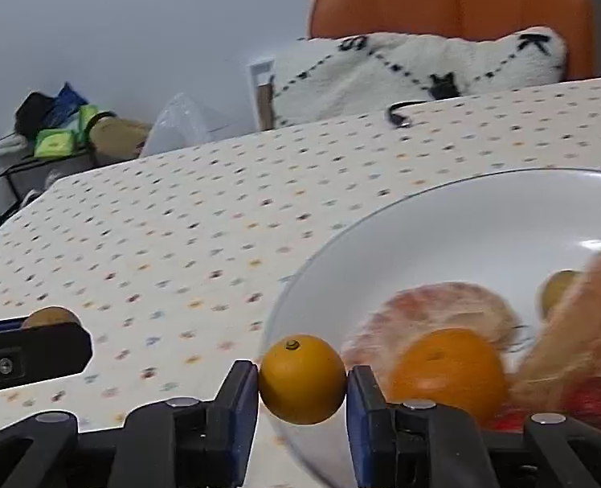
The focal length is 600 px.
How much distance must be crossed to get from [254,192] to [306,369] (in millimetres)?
336

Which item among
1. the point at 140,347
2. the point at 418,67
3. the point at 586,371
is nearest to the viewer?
the point at 586,371

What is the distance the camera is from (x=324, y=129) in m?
0.540

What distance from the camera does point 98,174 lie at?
617 millimetres

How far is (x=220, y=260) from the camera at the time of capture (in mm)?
385

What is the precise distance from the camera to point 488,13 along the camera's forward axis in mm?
851

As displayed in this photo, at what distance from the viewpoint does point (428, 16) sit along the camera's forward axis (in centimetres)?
91.3

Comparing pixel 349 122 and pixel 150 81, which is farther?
pixel 150 81

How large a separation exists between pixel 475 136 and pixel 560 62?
39.3cm

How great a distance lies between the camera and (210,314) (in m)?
0.335

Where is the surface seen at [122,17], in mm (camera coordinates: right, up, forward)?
(-577, 730, 1785)

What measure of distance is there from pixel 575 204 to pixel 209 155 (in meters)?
0.367

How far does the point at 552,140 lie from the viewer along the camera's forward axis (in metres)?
0.400

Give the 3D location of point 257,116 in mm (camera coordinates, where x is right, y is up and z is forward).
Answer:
(-131, 388, 1796)

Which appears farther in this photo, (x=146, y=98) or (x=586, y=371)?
(x=146, y=98)

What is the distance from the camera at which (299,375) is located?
135mm

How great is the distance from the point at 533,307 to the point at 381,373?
81mm

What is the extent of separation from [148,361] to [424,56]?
2.202 feet

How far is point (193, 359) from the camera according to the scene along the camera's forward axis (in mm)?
305

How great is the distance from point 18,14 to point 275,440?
2.070 metres

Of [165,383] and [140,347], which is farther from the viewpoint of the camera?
[140,347]

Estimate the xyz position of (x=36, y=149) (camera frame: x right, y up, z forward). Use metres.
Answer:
(-0.873, 0.308, 1.834)

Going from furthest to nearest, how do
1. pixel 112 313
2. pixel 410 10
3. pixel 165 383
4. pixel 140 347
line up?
1. pixel 410 10
2. pixel 112 313
3. pixel 140 347
4. pixel 165 383
